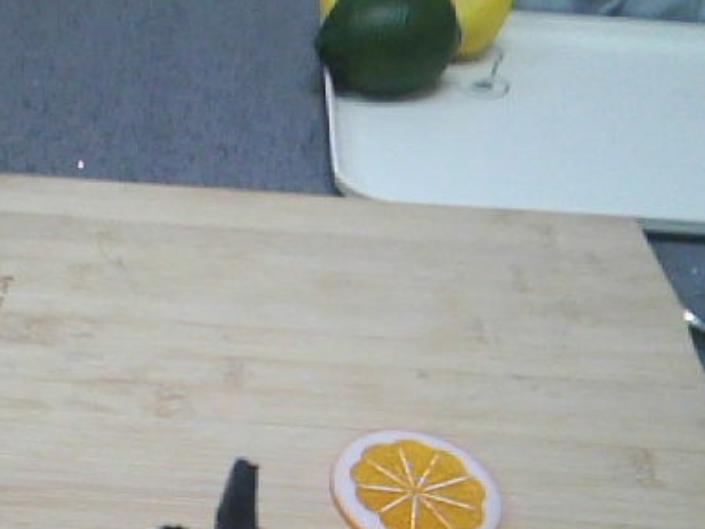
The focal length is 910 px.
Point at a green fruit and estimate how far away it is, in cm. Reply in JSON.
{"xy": [387, 41], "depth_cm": 54.8}
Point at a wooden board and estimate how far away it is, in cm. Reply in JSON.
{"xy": [121, 339], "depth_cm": 37.5}
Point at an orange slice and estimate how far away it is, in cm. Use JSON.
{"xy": [415, 494], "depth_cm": 31.5}
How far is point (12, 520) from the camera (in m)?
0.30
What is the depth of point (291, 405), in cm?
35.1
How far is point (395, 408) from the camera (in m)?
0.35
